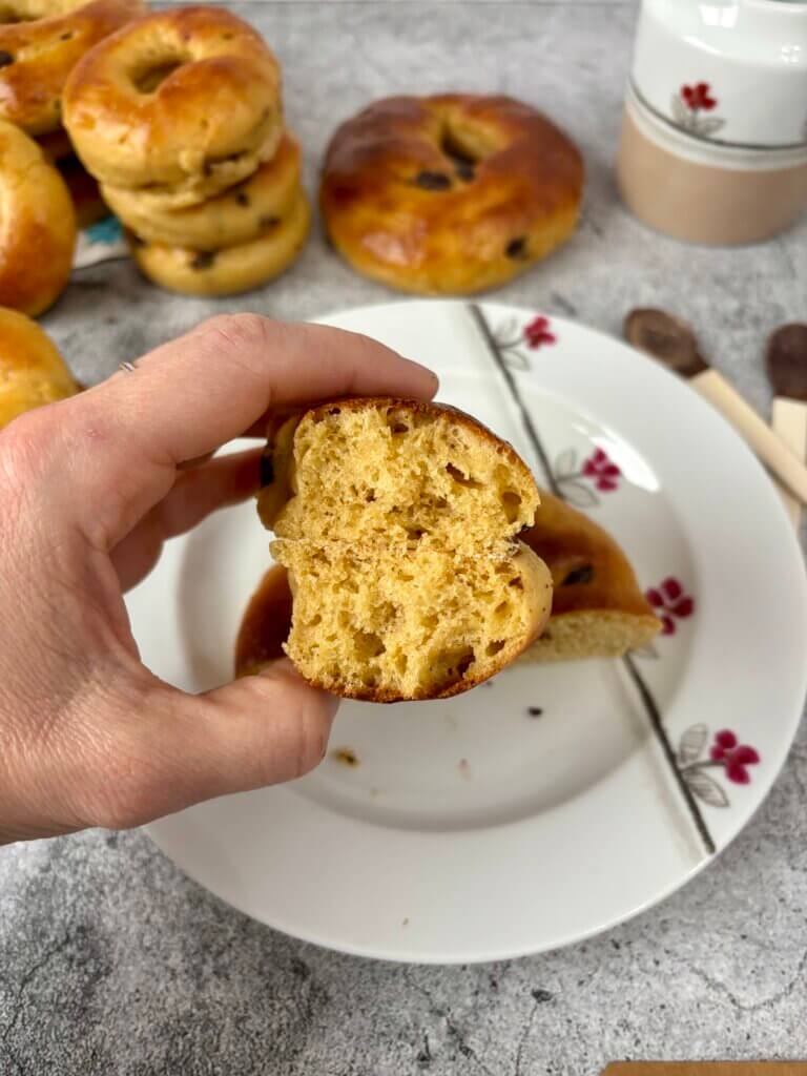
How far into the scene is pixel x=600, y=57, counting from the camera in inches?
23.0
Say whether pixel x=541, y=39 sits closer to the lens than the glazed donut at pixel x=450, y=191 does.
Nope.
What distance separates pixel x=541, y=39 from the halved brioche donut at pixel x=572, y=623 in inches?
12.5
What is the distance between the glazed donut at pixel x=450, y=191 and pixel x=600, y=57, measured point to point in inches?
6.3
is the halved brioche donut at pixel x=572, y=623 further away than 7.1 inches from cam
Yep.
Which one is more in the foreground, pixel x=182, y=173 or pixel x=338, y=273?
pixel x=182, y=173
